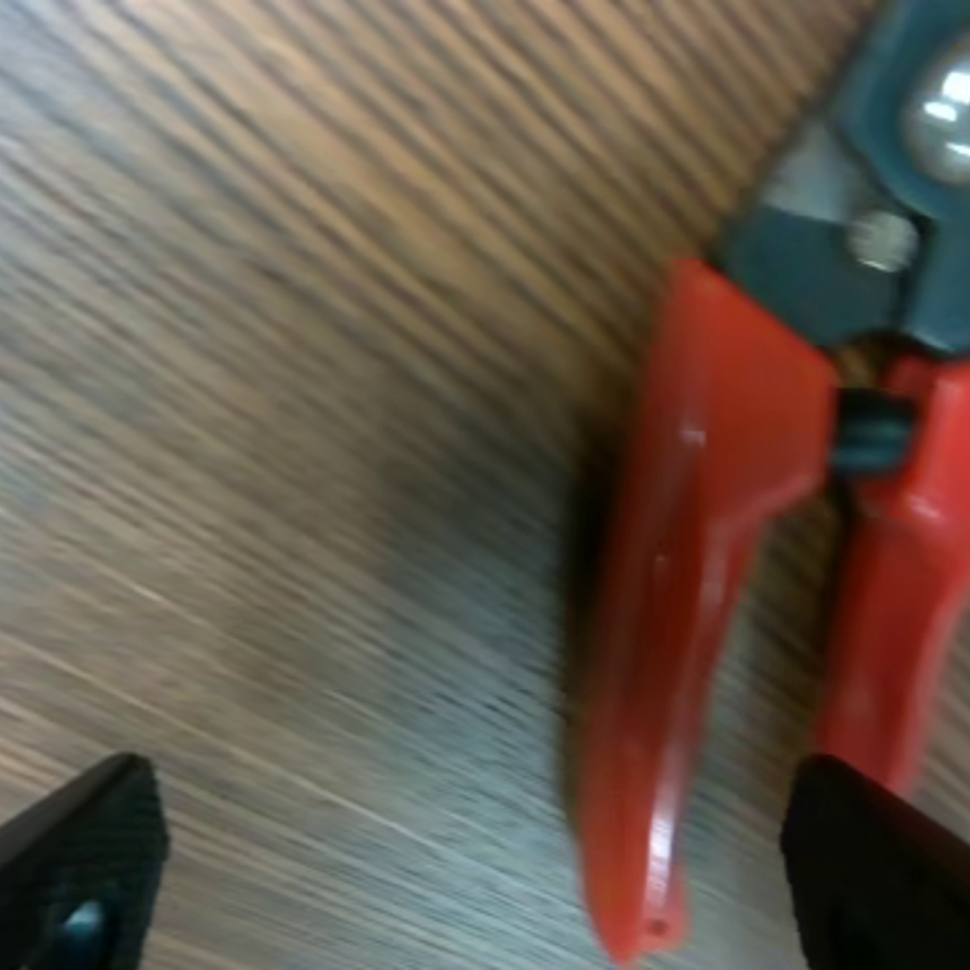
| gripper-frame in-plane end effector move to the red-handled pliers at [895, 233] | right by 4.2 centimetres, up by 5.7 centimetres |
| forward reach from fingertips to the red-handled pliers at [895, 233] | 1.7 centimetres |
